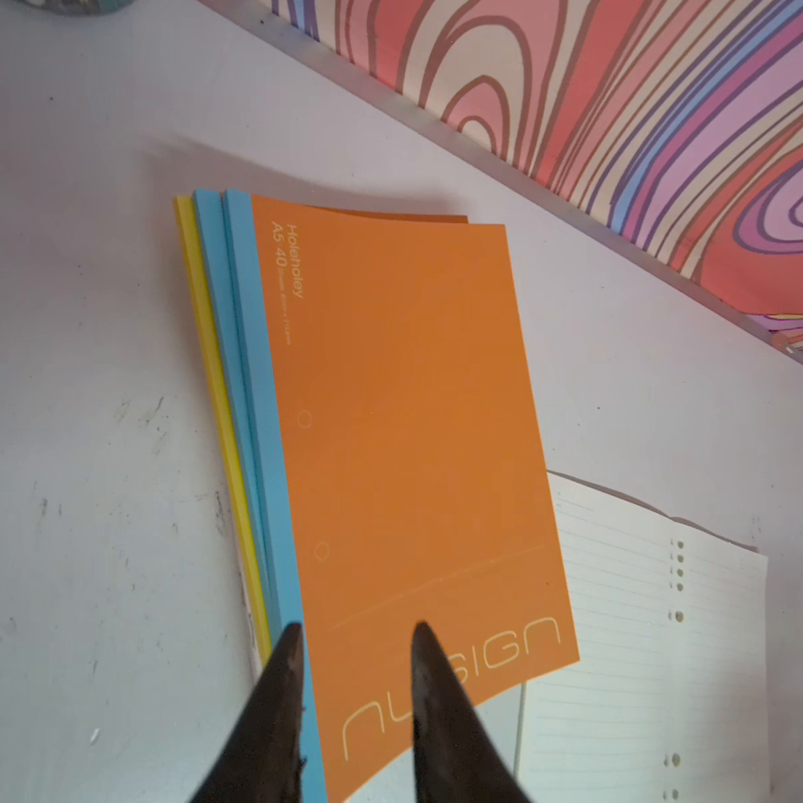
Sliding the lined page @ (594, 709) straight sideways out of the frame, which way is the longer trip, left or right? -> left
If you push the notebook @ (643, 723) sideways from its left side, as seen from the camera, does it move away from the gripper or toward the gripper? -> away from the gripper
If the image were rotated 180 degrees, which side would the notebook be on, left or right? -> left
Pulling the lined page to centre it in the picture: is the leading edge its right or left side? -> left
